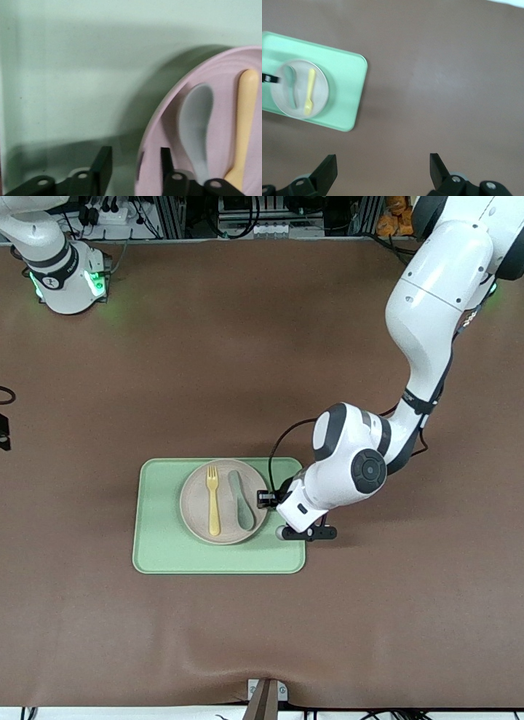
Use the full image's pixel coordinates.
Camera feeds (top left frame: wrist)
Horizontal and vertical move so the jaws point at the spoon near [195, 122]? Give it in centimeters.
Right by 4.8cm, then up by 3.0cm.

Estimate the left/right move needed to align the gripper with the tray near [81, 61]. Give it in centimeters.
Left by 3.3cm.

